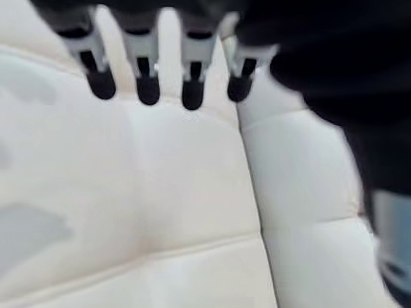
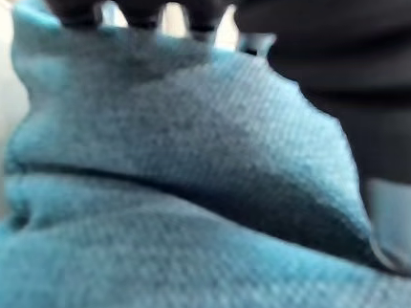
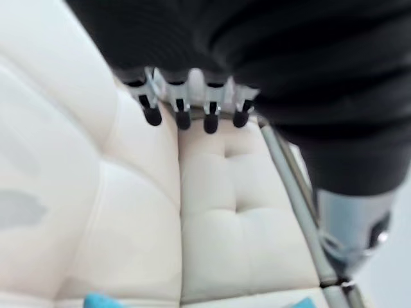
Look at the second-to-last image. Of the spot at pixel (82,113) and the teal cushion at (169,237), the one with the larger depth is the spot at pixel (82,113).
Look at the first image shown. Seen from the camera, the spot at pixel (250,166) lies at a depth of 53.4 cm.
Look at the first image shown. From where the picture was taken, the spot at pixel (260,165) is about 53.0 cm away.
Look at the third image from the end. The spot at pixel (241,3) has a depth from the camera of 6.5 cm.
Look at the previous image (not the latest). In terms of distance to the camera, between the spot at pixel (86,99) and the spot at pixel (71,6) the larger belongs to the spot at pixel (86,99).
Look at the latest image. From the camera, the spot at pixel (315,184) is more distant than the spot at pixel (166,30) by 3.3 cm.
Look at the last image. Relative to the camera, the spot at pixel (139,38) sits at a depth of 6.9 cm.
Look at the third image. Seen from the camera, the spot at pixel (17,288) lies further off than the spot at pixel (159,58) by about 5.4 cm.
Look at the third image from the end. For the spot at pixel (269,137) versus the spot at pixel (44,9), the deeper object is the spot at pixel (269,137).
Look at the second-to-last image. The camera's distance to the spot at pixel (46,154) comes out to 10.8 cm.
